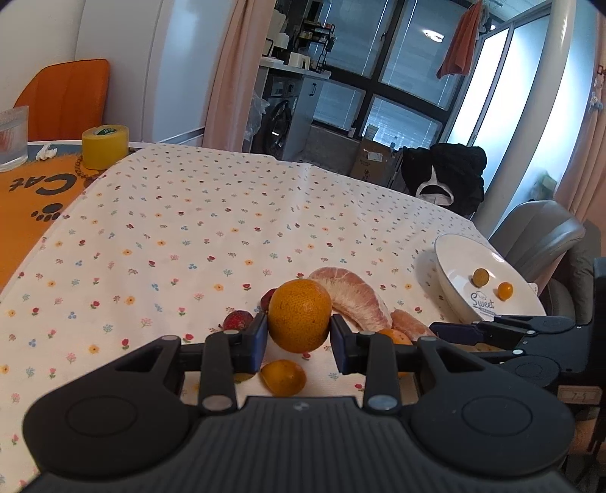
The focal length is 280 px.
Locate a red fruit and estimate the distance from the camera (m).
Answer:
(237, 321), 0.183 m

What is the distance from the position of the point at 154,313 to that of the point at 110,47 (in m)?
1.02

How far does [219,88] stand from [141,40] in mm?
423

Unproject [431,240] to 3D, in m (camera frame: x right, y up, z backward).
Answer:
(0.206, 0.021, -0.411)

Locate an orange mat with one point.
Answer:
[34,197]

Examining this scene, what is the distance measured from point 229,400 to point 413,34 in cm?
301.9

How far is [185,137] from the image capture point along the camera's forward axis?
0.96 m

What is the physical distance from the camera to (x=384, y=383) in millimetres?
68

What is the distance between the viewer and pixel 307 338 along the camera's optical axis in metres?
0.14

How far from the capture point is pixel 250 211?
33.4cm

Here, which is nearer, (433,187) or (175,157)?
(175,157)

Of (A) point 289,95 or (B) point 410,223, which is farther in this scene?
(A) point 289,95

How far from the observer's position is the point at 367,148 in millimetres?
2371

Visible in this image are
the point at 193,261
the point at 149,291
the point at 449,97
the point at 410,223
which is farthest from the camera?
the point at 449,97

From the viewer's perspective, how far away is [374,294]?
245 mm

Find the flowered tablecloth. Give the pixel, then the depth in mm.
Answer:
(197, 228), 280 mm

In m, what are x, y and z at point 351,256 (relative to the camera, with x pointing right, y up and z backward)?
(0.057, -0.004, -0.316)

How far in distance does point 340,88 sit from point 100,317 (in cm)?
289.0

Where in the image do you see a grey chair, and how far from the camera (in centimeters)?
(538,231), 87.7 centimeters

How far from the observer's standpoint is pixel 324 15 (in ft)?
6.81

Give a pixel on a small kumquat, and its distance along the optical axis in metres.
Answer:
[284, 377], 0.163 metres

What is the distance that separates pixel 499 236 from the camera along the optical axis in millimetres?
1102
